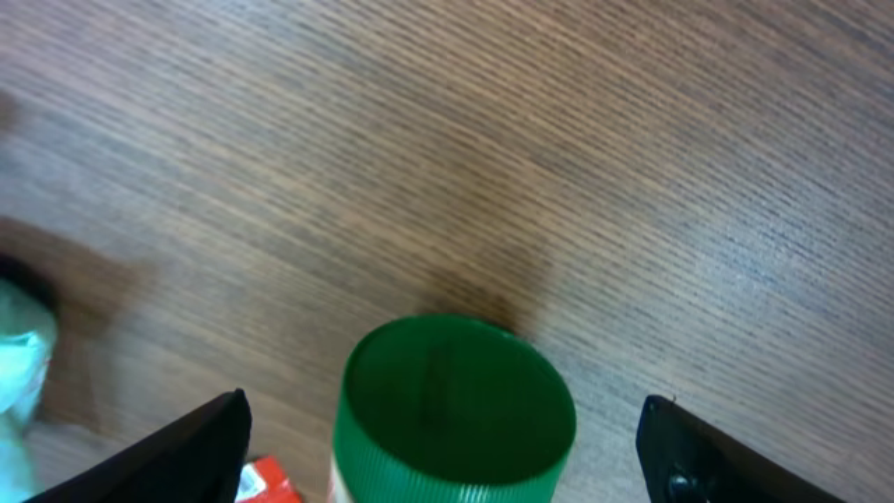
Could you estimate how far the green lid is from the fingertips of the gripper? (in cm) 2.1 cm
